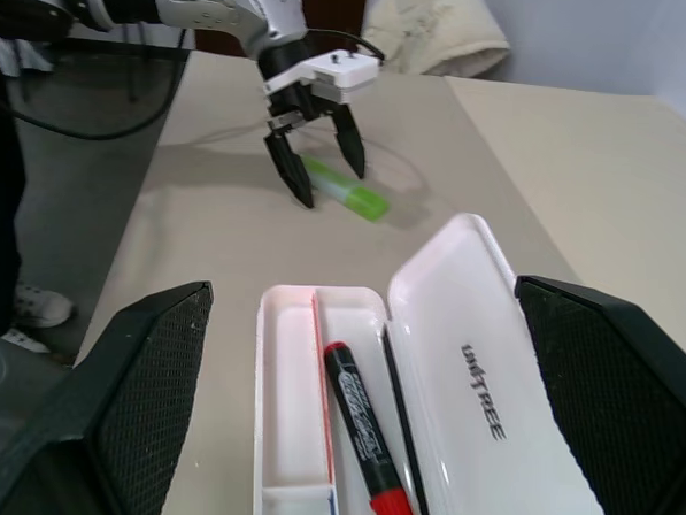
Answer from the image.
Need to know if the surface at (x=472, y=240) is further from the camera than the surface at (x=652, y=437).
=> yes
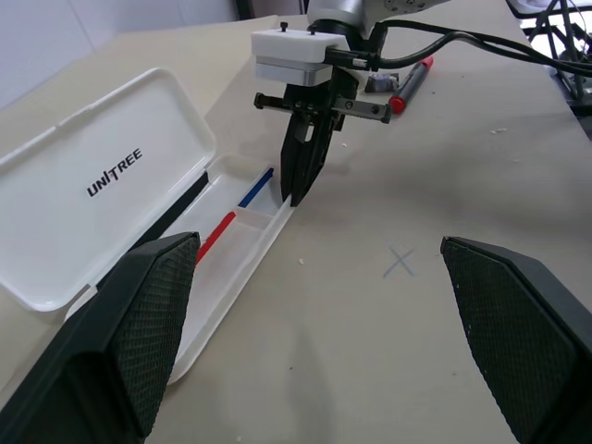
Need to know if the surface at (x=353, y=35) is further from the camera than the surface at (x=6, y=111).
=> no
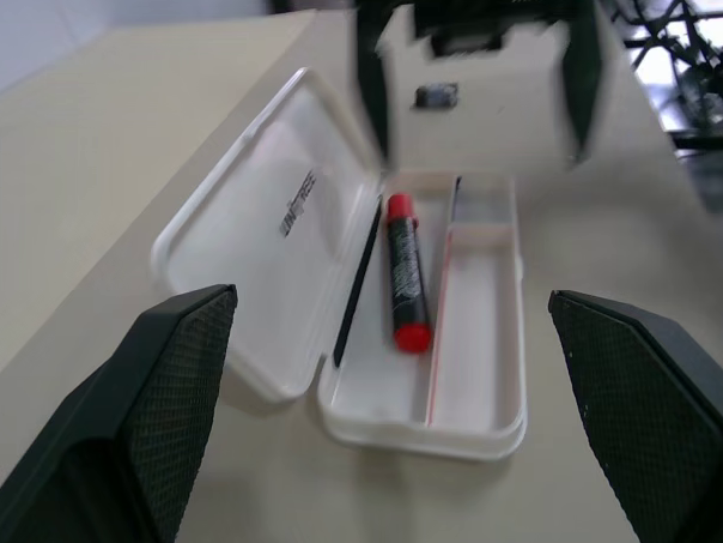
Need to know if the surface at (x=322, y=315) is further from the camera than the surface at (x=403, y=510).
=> yes
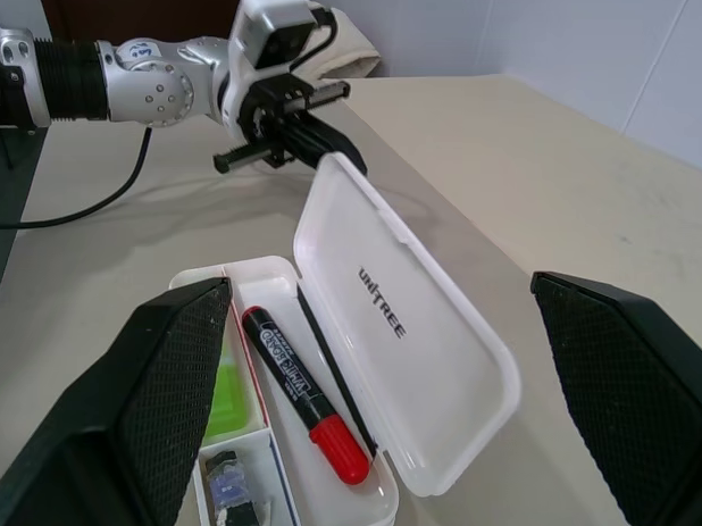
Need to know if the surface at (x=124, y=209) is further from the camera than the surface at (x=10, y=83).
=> yes
